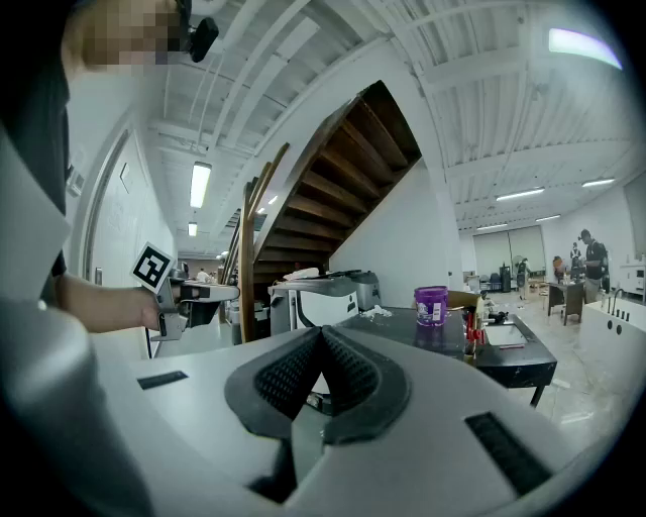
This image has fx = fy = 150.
Input: How far from the camera would you say point (386,323) is, in m?
Output: about 0.71 m
Input: Depth of point (377,143) from the viewer, in m?
Output: about 1.34 m
Input: Given point (256,149) and point (208,347), return the one farther from the camera.
Output: point (208,347)
Input: In terms of depth, which comes first from the camera: point (346,223) or point (403,267)?
Output: point (403,267)
